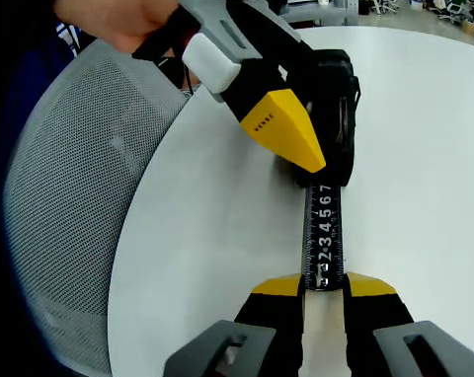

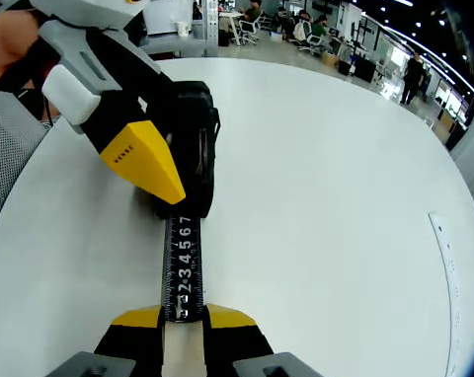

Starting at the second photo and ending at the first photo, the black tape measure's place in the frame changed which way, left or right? Right.
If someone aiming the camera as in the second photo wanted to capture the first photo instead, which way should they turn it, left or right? Left.
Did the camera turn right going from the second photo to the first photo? No.
